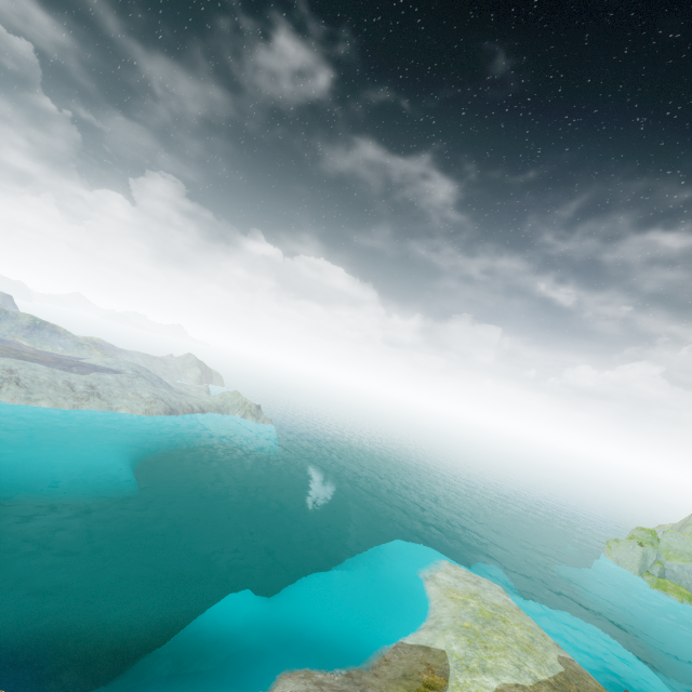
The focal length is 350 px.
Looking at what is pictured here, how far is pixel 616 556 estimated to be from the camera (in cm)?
3956

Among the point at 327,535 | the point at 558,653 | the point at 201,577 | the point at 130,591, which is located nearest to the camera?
the point at 558,653

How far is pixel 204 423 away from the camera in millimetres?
54062

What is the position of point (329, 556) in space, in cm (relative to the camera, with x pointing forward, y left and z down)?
(4169, 202, 2534)

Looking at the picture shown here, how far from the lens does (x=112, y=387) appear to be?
45.3 metres

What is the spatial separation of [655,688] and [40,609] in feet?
131

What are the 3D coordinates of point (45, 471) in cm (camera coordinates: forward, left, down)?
(2808, 2435, 1022)

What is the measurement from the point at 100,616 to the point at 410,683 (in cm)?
2455

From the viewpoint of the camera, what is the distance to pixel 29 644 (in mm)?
22094

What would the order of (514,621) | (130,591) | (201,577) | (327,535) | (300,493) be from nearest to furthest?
(514,621), (130,591), (201,577), (327,535), (300,493)

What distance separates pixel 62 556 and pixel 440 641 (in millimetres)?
28808

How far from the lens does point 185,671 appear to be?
49.3 ft

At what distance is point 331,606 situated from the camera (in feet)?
63.7

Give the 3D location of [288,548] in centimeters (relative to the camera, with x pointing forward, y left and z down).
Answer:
(4072, 681, 2386)

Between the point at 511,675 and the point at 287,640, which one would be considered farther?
the point at 287,640

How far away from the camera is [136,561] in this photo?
30.0 metres

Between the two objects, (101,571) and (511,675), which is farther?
(101,571)

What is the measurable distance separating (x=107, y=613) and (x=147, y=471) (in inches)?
675

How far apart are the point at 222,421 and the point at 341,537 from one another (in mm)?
26376

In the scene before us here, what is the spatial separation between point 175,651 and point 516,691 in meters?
14.9

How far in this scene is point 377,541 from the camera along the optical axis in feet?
168

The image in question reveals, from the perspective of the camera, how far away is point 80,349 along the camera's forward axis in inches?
2409
